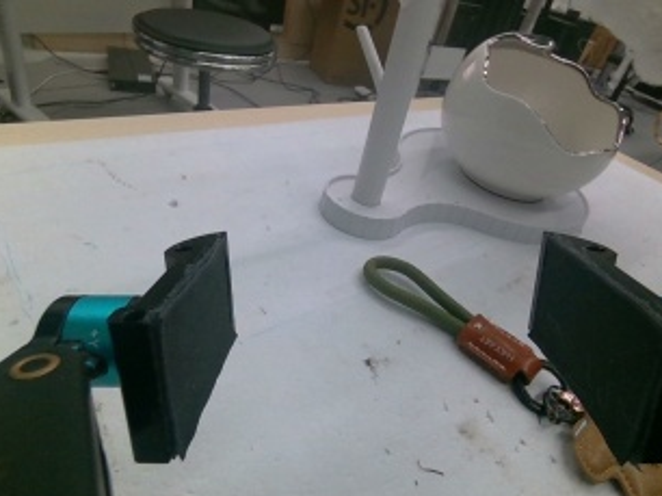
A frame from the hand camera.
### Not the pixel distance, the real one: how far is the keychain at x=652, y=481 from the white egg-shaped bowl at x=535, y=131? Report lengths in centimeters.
Approx. 21.3 centimeters

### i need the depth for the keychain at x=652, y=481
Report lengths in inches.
Approx. 7.7 inches

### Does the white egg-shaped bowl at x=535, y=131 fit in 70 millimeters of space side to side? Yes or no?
No

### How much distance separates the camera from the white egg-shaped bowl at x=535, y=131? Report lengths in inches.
Approx. 12.2 inches

